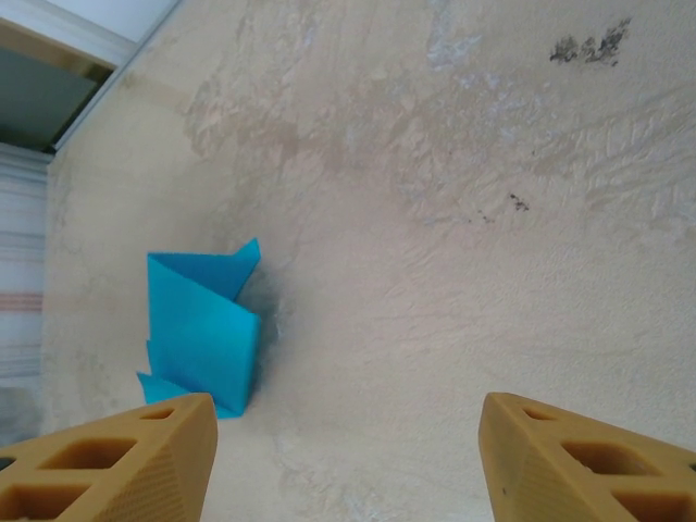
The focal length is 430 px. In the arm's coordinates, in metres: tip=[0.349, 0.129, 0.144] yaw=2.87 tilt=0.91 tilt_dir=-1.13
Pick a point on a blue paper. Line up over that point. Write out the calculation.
Blue paper: pixel (201, 345)
Spot straight below the gripper: (537, 371)
Error right in the image ≈ -0.209 m
Error up in the image ≈ 0.008 m
Image right, in the arm's axes = (cos(yaw), sin(yaw)) = (cos(2.87), sin(2.87)) = (-0.963, 0.268)
Image up, in the arm's axes = (-sin(yaw), cos(yaw)) = (-0.268, -0.963)
Move = error right × image right + error up × image up = -0.209 × (-0.963, 0.268) + 0.008 × (-0.268, -0.963) = (0.199, -0.064) m
Target = tip + move = (0.349, 0.129) + (0.199, -0.064) = (0.548, 0.065) m
Distance to move = √(0.199² + (-0.064)²) = 0.209 m
Lined up before the move (within 0.02 m)? 0.209 ≥ 0.02, so no
